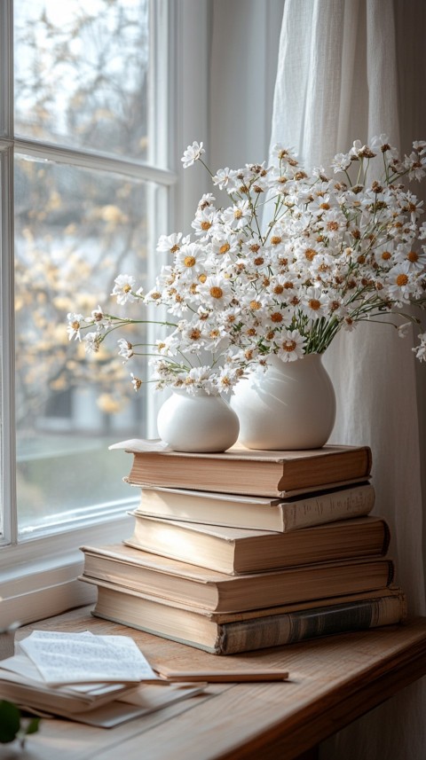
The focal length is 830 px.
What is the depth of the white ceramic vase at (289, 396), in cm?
121.5
